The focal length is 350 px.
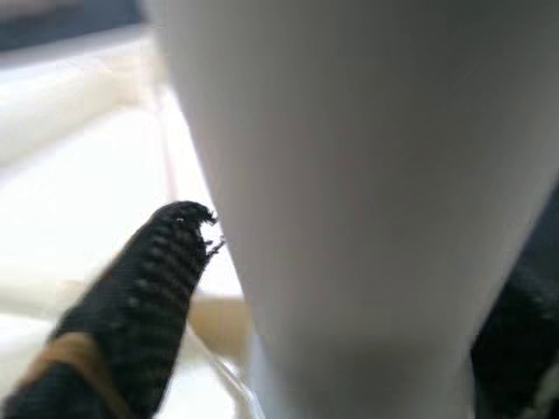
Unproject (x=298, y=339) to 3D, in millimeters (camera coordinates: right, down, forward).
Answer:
(3, 22, 57)

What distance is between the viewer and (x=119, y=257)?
6.8cm

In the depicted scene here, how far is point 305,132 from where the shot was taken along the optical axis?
40mm

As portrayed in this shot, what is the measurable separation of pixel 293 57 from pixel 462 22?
0.055ft

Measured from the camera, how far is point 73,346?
51mm

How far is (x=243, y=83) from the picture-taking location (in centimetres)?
4.0

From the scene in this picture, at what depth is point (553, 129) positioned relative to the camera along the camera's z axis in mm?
39

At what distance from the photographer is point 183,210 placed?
80 millimetres

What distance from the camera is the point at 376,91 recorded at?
0.04 meters

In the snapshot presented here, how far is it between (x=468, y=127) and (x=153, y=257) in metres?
0.05

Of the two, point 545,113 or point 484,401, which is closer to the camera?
point 545,113

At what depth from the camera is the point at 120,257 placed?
6.7 cm

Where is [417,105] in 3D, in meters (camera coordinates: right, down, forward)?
(0.015, -0.010, 0.037)

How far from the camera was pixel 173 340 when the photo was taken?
2.50 inches

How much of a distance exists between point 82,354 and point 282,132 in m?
0.04

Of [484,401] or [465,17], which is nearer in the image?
[465,17]

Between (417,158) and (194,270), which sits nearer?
(417,158)

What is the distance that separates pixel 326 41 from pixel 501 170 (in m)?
0.03

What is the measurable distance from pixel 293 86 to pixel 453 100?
1.7 cm

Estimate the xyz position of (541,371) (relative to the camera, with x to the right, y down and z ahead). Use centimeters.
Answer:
(4.1, 2.6, 5.5)
